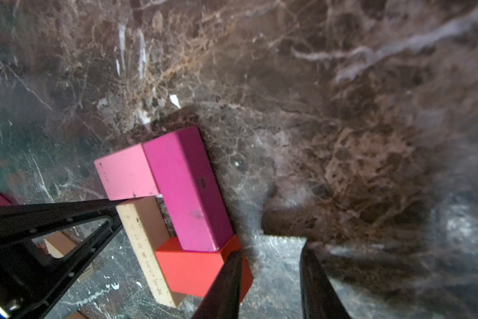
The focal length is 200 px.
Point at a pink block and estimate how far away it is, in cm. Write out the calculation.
Position in the image: (175, 153)
Endpoints: (169, 133), (209, 251)
Apparent size = √((209 − 169)² + (251 − 133)²) = 125 px
Physical size ≈ 6.0 cm
Distance from the camera = focal length × physical size ÷ apparent size = 200 × 6.0 ÷ 125 = 9.6 cm
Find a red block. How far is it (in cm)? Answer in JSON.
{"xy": [189, 268], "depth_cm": 11.5}
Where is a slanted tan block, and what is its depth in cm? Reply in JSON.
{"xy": [140, 213], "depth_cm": 13.1}
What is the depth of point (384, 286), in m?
0.082
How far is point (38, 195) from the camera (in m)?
0.262
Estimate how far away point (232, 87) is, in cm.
9.0
